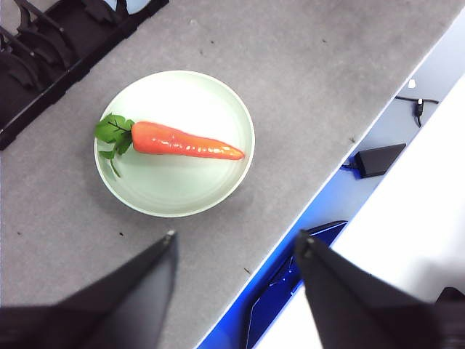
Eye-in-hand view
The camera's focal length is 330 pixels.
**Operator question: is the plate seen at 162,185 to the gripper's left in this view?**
yes

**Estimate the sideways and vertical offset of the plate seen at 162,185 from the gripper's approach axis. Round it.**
The gripper should go 10 cm left and 9 cm down.

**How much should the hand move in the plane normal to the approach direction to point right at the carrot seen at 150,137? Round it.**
Shift 11 cm left and 3 cm down.

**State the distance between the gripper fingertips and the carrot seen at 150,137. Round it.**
30 cm in a straight line.

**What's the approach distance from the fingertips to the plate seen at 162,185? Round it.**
Around 27 cm forward.

